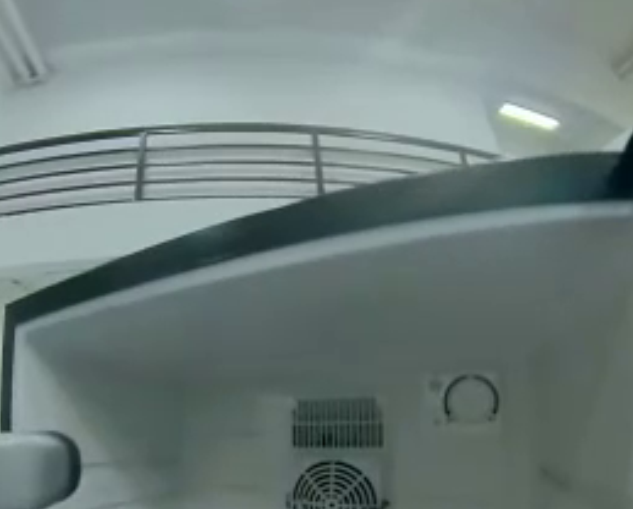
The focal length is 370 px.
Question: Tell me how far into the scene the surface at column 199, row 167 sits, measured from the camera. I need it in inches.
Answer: Somewhere near 129 inches.

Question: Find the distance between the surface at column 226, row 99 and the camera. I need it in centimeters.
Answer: 375 centimeters or so.

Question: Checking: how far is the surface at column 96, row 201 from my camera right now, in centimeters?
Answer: About 291 centimeters from the camera.

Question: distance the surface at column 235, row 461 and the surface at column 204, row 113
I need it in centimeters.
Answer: My estimate is 377 centimeters.

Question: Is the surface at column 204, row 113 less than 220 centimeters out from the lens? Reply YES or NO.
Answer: NO.

